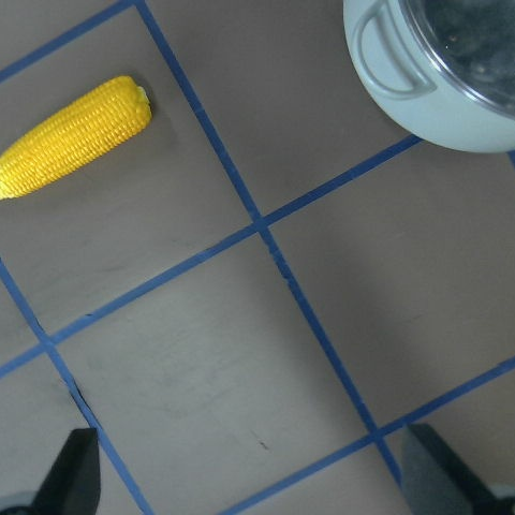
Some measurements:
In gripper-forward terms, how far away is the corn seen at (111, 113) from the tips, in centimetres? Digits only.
28.5

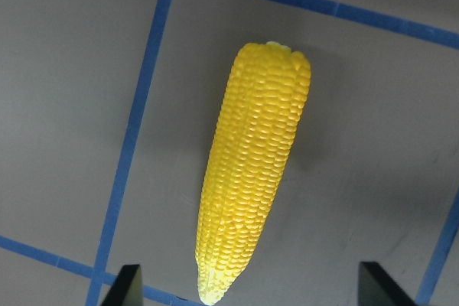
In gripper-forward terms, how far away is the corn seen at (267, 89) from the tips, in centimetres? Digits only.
5.2

